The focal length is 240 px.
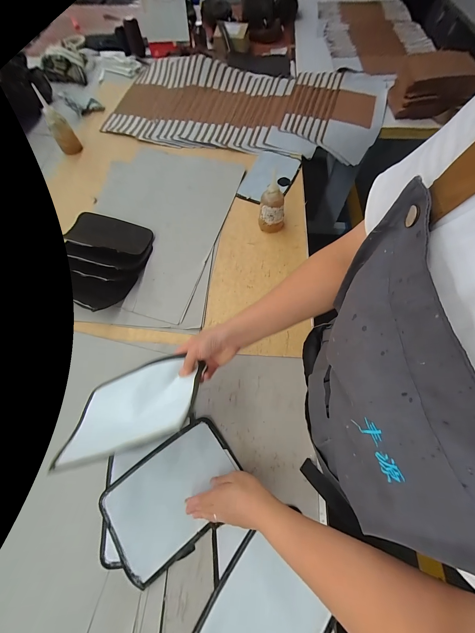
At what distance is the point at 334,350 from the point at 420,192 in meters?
0.151

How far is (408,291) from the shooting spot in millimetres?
144

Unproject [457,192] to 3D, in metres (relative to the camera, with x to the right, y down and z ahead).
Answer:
(0.140, -0.079, 0.151)

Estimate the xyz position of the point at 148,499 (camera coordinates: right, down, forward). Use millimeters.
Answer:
(-151, 311, 403)

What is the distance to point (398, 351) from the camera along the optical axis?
6.02 inches

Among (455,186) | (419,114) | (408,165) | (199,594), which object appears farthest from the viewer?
(419,114)

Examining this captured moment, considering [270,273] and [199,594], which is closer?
[199,594]

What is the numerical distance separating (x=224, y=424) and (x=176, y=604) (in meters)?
0.254

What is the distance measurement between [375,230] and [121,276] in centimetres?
49.6

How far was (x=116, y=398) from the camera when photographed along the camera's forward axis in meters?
0.372

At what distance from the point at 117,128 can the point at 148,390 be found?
2.882ft

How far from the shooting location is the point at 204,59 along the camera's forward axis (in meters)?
0.835

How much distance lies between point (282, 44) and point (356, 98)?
20.17 inches

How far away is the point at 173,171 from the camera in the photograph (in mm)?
670

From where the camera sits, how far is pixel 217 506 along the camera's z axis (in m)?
0.360

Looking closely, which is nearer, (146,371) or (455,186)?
(455,186)

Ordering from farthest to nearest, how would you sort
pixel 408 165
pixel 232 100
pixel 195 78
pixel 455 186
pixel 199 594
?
pixel 195 78
pixel 232 100
pixel 199 594
pixel 408 165
pixel 455 186

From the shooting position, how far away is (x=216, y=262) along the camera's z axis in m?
0.597

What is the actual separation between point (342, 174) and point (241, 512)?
55.50 inches

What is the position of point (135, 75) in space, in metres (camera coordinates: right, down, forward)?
(-0.383, -0.907, 0.892)

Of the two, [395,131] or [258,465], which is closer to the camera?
[258,465]

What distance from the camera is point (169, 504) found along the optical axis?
15.82 inches

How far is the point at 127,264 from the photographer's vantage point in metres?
0.538
